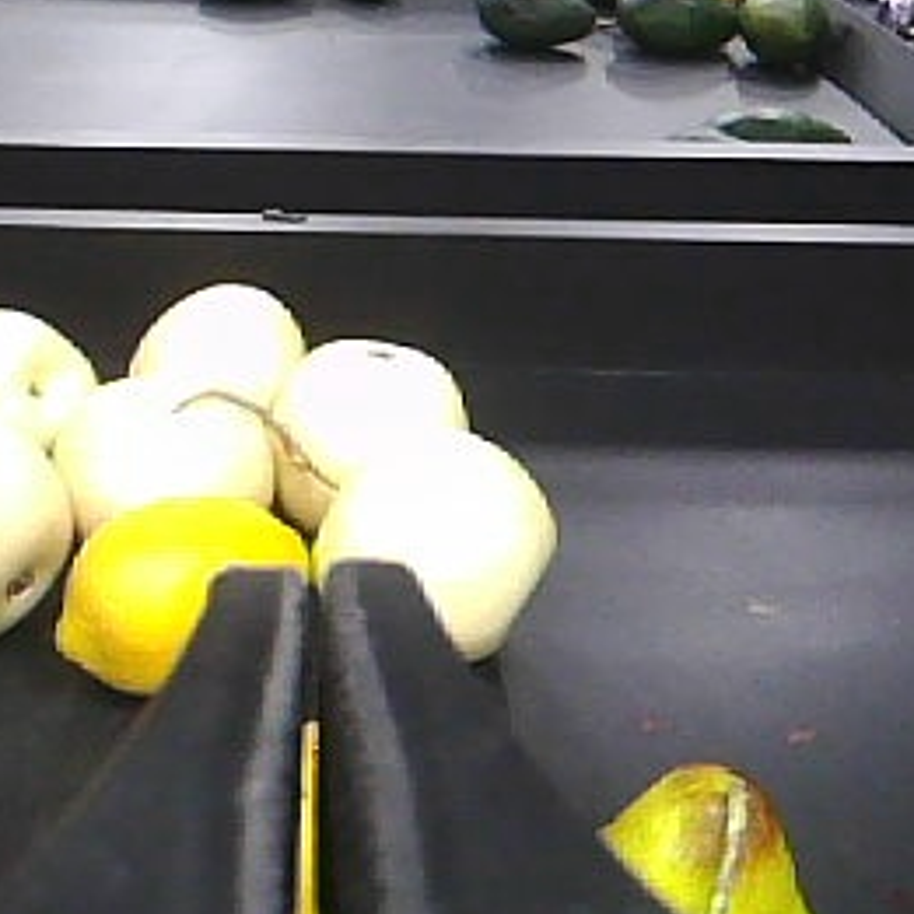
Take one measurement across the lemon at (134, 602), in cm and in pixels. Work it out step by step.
Real span ≈ 8.0 cm
Endpoints: (68, 656), (256, 505)
Span in the image = √((256 - 68)² + (656 - 505)²) = 241 px
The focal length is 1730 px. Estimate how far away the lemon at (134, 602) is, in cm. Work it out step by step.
Depth = focal length × real span / span in the image = 1730 × 8.0 / 241 = 57.4 cm
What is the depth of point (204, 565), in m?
0.567
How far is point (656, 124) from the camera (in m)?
1.187
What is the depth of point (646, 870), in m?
0.410
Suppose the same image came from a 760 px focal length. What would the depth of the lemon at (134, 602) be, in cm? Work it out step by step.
Depth = focal length × real span / span in the image = 760 × 8.0 / 241 = 25.2 cm
